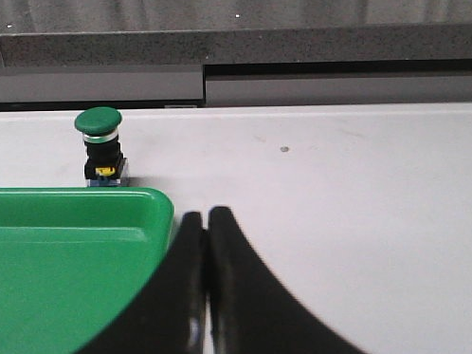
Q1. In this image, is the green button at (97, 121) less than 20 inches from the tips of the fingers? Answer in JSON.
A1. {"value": true}

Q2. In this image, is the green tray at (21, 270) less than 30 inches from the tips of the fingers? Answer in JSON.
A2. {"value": true}

